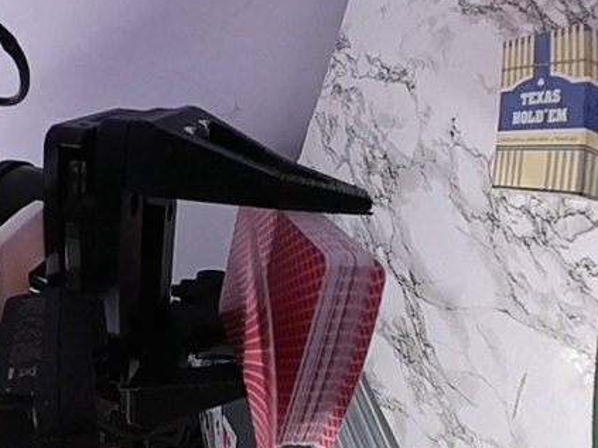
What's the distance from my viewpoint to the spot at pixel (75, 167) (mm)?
134 millimetres

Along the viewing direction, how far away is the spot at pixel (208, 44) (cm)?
54.4 centimetres

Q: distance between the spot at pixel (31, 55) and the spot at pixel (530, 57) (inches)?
20.2 inches

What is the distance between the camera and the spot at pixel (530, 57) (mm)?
245 millimetres

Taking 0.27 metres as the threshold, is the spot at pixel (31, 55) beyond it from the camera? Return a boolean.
true

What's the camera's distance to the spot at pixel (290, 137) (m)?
0.647 metres

